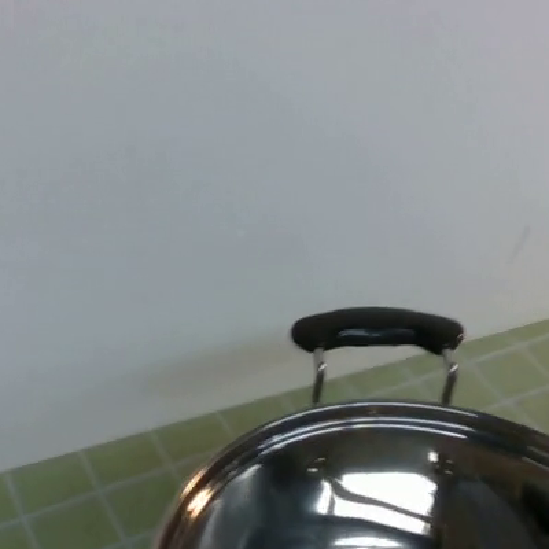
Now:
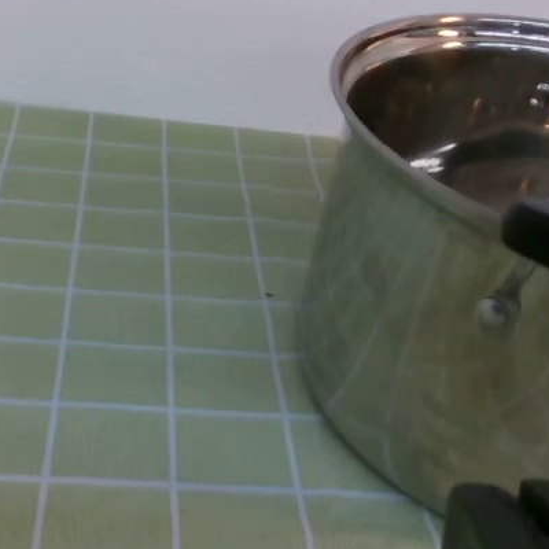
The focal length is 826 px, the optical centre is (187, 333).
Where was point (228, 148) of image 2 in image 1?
[8, 516]
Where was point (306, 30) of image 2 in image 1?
[48, 377]
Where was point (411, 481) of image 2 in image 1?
out of view
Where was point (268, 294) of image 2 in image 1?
out of view
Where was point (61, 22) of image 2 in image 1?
out of view
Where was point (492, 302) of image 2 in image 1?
out of view
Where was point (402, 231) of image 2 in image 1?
out of view
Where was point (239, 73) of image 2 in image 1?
out of view
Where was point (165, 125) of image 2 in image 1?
out of view
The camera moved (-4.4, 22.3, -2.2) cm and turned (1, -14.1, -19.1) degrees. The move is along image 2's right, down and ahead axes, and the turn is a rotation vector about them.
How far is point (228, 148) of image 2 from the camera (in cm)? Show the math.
Match in image 1: (8, 516)
Lens distortion: small
Corrected for the turn = (8, 516) rotated by (-1, 14.1, 19.1) degrees = (159, 491)
Shift in y = 491 − 148 = 343 px
Pixels from centre = 491 − 333 = 158 px
Depth = (focal length × move down − pixels from centre × move ahead) / shift = (826 × 22.3 − 158 × (-2.2)) / 343 = (18419.8 − (-347.6)) / 343 = 18767.4 / 343 = 54.7 cm
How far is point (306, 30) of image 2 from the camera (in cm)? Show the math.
Match in image 1: (48, 377)
Lens distortion: small
Corrected for the turn = (48, 377) rotated by (-1, 14.1, 19.1) degrees = (240, 377)
Shift in y = 377 − 30 = 347 px
Pixels from centre = 377 − 333 = 44 px
Depth = (focal length × move down − pixels from centre × move ahead) / shift = (826 × 22.3 − 44 × (-2.2)) / 347 = (18419.8 − (-96.8)) / 347 = 18516.6 / 347 = 53.4 cm
